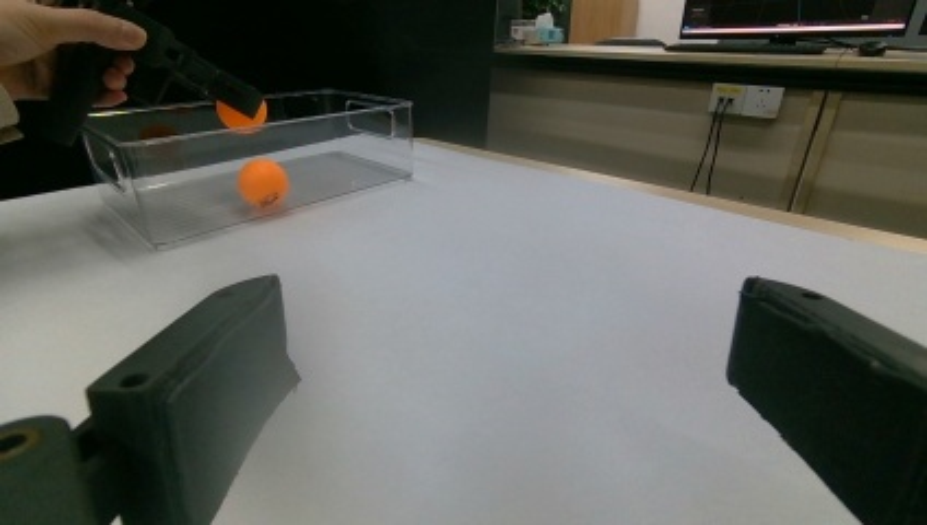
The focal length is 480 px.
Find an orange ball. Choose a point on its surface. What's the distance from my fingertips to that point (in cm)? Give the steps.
Where the fingertips would meet: at (500, 289), depth ≈ 11.2 cm
Orange ball: at (261, 178), depth ≈ 37.6 cm
Ahead = object depth - fingertip depth = 37.6 - 11.2 = 26.4 cm
Right of the fingertips ≈ -16.8 cm
Down from the fingertips ≈ -7.3 cm
Straight-line distance = √(ahead² + right² + down²) = √(26.4² + (-16.8)² + (-7.3)²) = 32.1 cm
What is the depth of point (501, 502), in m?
0.162
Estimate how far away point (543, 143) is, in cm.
177.4
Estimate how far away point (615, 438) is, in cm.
18.6
